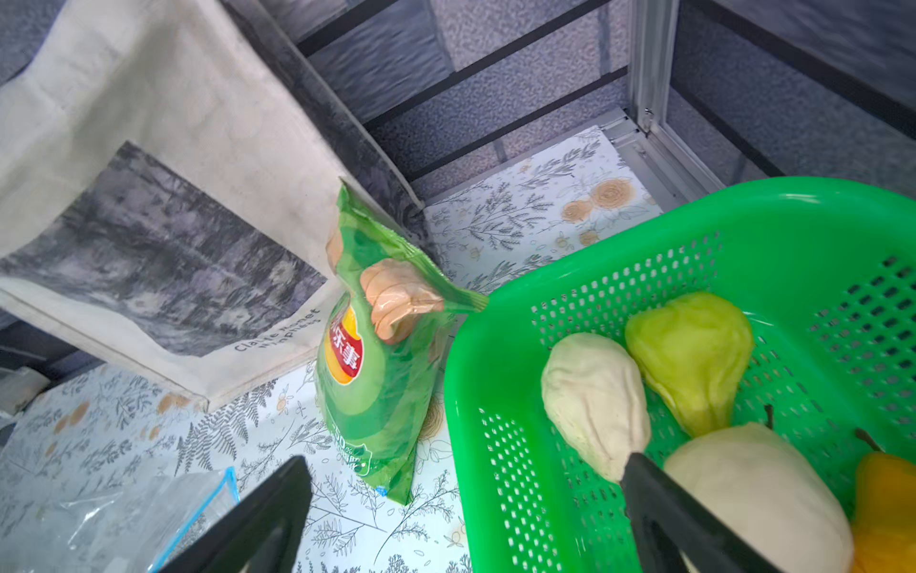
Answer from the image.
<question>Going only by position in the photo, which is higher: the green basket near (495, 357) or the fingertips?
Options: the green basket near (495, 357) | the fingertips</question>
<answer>the green basket near (495, 357)</answer>
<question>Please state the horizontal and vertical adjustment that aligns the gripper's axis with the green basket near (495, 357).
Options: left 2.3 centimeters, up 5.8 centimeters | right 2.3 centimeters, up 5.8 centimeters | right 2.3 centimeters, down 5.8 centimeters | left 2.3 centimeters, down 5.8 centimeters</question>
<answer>right 2.3 centimeters, down 5.8 centimeters</answer>
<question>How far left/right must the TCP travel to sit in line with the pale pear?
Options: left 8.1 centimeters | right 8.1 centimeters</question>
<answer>right 8.1 centimeters</answer>
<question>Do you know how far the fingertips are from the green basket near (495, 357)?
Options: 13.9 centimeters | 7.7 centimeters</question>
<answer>13.9 centimeters</answer>
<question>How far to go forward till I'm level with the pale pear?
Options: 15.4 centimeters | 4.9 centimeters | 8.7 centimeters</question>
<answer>8.7 centimeters</answer>
